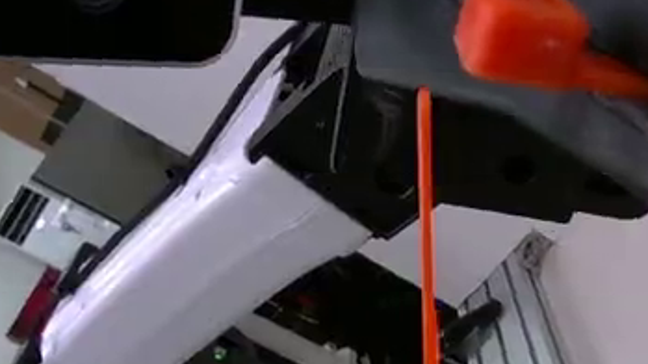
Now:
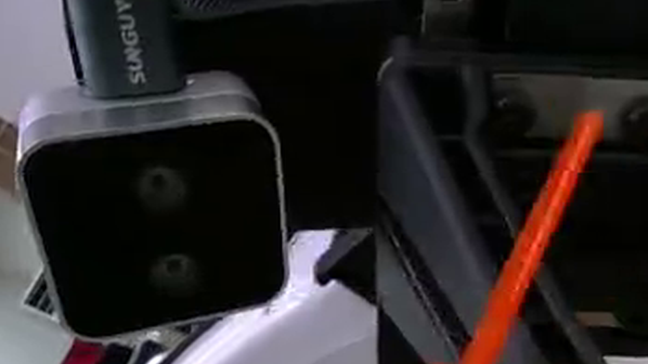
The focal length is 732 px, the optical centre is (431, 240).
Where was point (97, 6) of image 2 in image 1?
moved
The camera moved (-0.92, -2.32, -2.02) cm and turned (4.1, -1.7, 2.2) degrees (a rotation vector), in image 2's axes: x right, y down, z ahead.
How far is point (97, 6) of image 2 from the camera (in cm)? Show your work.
Match in image 1: it moved, so can't triangulate
Depth by eye ≈ 11.6 cm
